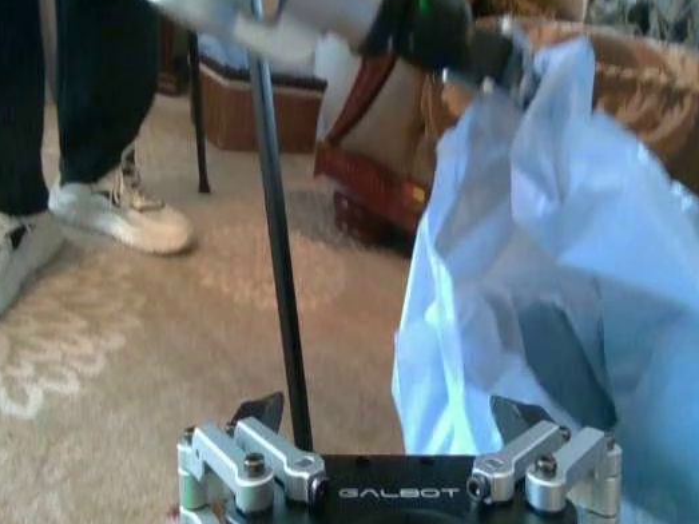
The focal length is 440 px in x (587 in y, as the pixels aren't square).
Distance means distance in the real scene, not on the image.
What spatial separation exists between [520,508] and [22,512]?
0.484 meters

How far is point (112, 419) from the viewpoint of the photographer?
52.8 cm

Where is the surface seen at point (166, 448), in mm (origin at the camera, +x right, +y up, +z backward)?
(-213, -164, -513)

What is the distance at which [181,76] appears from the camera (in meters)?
2.036

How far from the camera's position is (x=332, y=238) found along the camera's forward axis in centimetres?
112.5

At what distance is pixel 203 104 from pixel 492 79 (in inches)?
55.26

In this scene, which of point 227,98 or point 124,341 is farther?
point 227,98

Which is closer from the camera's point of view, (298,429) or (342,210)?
(298,429)

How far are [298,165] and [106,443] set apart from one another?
3.873 ft

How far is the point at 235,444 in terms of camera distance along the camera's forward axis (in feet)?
0.468

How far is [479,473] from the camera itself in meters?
0.120

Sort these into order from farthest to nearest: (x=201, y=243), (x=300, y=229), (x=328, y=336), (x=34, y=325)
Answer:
(x=300, y=229) → (x=201, y=243) → (x=328, y=336) → (x=34, y=325)

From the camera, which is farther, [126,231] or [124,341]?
[126,231]

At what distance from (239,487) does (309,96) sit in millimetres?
1609

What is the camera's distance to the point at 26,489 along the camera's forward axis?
0.436 m

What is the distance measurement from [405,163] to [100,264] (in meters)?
0.644

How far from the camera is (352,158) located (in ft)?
3.575

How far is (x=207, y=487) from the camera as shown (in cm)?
14.7

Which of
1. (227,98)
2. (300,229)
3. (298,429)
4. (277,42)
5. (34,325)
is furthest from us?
(227,98)

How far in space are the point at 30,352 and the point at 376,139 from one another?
741 millimetres

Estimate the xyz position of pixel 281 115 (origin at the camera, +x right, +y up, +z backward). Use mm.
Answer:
(-245, 399, -1592)

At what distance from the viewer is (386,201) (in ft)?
3.410

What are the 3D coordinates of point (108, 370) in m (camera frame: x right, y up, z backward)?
(-0.321, -0.109, -0.589)
